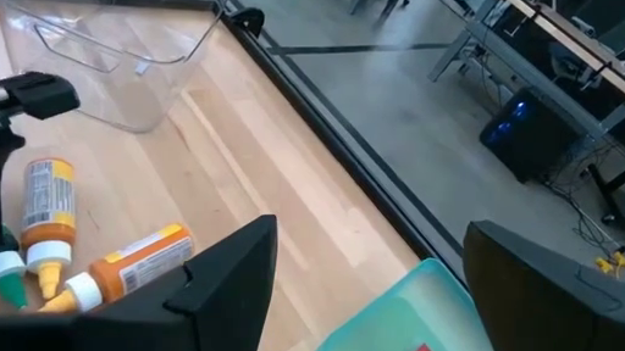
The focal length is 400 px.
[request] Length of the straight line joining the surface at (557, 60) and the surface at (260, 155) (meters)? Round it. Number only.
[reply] 3.0
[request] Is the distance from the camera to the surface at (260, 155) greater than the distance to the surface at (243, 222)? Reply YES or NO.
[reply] YES
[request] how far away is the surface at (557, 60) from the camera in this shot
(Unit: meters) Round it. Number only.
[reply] 2.7
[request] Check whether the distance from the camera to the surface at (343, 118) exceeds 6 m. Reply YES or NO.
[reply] NO
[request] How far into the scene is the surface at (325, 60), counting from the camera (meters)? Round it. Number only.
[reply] 2.6
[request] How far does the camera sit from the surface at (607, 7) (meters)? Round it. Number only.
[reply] 3.8
